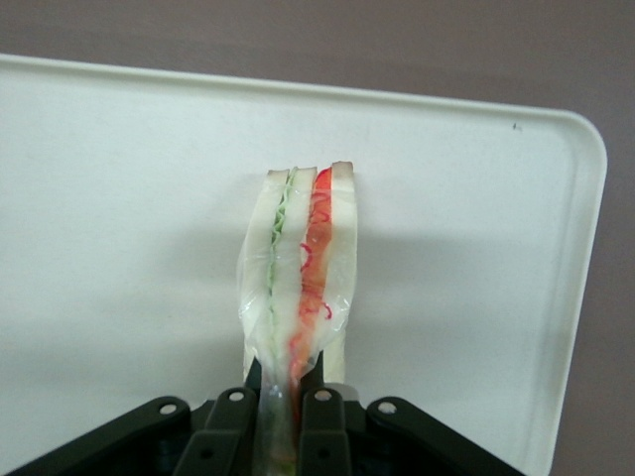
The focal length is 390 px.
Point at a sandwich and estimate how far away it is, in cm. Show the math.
Location: (298, 279)
Opposite edges: (240, 318), (347, 318)
Span in pixels = 347 - 240 = 107 px
True span ≈ 3.9 cm
Distance = focal length · true span / span in pixels = 390 · 3.9 / 107 = 14.2 cm
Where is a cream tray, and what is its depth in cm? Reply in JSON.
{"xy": [120, 199], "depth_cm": 21.5}
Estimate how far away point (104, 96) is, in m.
0.206
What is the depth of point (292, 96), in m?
0.216
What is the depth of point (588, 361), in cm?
26.4
